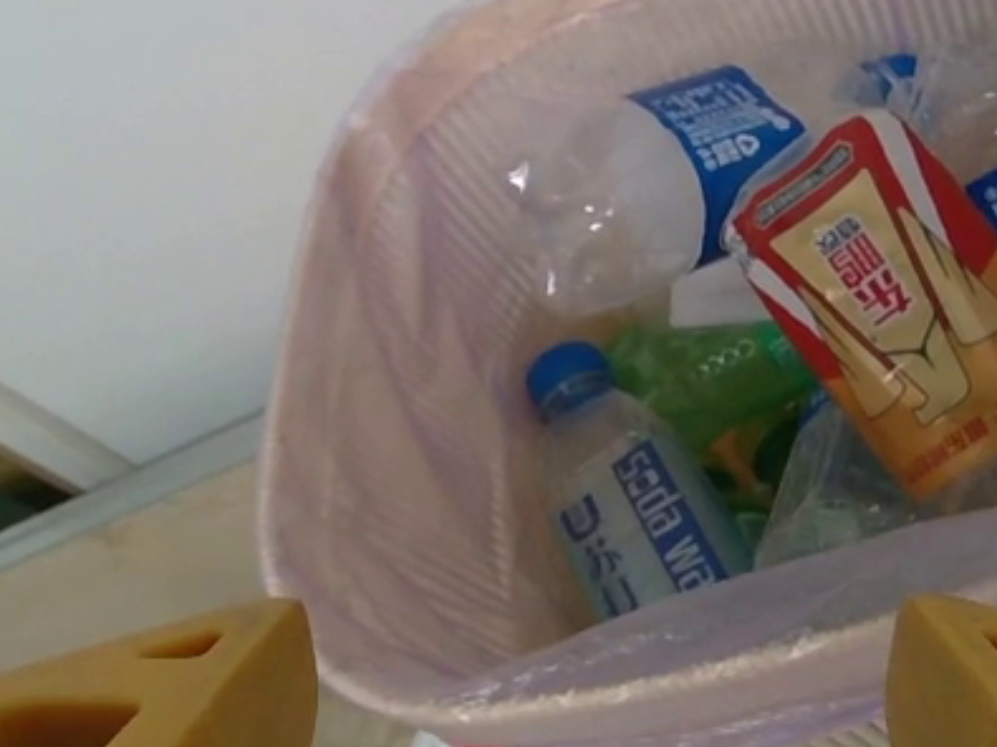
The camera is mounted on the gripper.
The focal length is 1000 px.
In gripper-forward terms, how far away is the bin at pixel 389,543 from the tips? -> 14.4 centimetres
Which way is the green bottle at pixel 713,364 from the fingertips, left or right, and how far? -> Right by 4.2 centimetres
How far are you from the orange-red pack at pixel 904,316? Measure from the fingertips. -> 17.3 centimetres
Please report the left/right offset of the bin at pixel 389,543 from the gripper. -> Left by 5.9 centimetres
How far forward of the tool tip is the green bottle at pixel 713,364, along the tool axis? -> 26.7 centimetres
